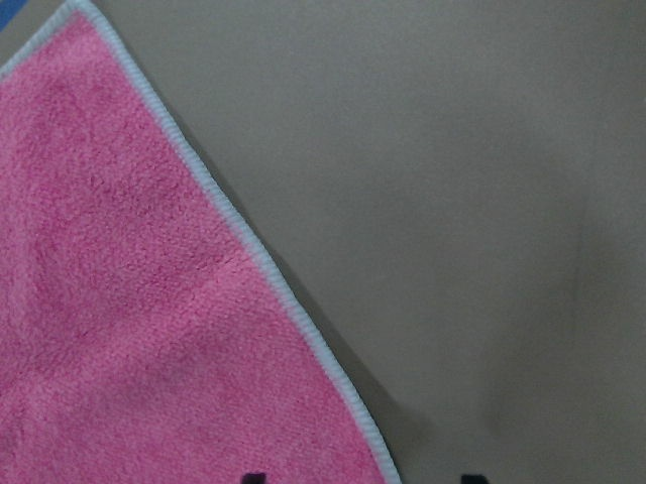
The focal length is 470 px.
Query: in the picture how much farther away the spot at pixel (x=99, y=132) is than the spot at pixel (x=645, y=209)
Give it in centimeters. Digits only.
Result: 4.0
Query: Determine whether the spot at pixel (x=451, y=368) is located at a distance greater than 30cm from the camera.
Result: no
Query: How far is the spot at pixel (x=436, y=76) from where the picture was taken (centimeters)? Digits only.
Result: 16.6
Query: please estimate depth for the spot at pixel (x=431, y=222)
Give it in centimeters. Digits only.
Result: 16.6
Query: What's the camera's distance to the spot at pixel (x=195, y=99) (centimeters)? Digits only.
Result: 18.4
